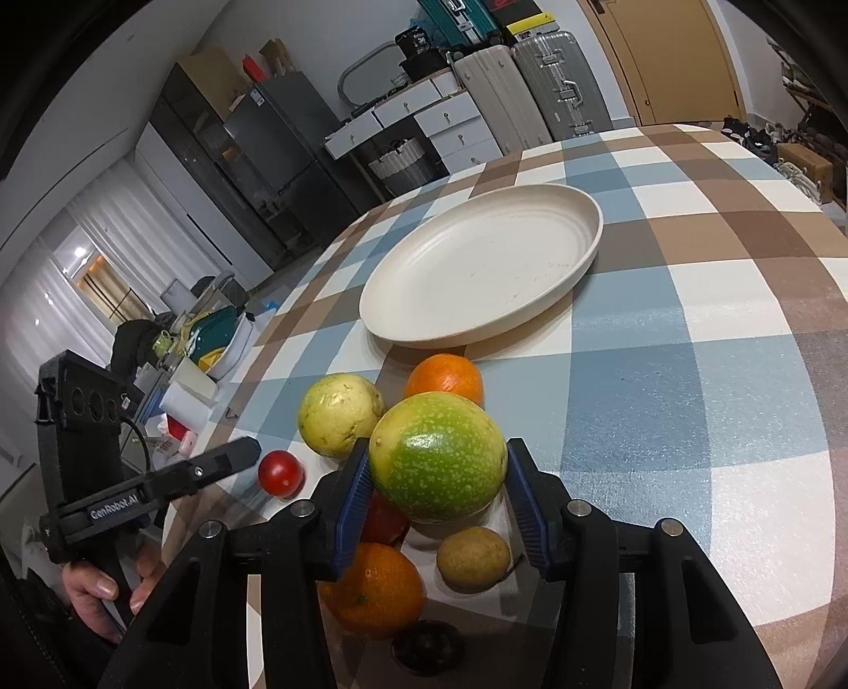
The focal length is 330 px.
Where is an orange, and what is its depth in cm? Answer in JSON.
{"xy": [378, 597], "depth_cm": 9.4}
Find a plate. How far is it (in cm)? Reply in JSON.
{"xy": [484, 266], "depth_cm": 24.3}
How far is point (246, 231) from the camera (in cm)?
248.0
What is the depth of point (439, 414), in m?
0.098
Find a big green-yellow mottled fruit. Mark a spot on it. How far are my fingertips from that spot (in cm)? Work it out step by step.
Where the fingertips would meet: at (442, 457), depth ~ 12.9 cm
Big green-yellow mottled fruit: at (437, 453), depth ~ 9.0 cm
Forward = object depth - fingertip depth = 9.0 - 12.9 = -3.9 cm
Right of the fingertips ~ -0.2 cm
Down from the fingertips ~ -1.2 cm
Straight-line distance = sqrt(forward**2 + right**2 + down**2) = sqrt((-3.9)**2 + (-0.2)**2 + (-1.2)**2) = 4.1 cm
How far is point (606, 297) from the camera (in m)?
0.169
